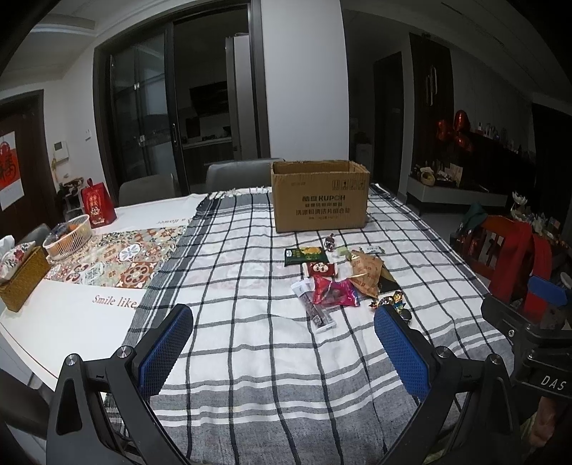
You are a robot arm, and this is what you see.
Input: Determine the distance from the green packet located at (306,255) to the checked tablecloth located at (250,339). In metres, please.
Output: roughly 0.215 metres
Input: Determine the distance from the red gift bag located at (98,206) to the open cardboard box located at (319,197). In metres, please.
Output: roughly 0.885 metres
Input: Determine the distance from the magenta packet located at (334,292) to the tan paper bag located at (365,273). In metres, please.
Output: roughly 0.061 metres
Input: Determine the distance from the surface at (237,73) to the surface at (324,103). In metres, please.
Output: roughly 0.744 metres
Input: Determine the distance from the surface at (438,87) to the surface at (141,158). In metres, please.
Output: roughly 3.332 metres
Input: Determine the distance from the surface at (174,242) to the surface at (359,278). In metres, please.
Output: roughly 0.472 metres
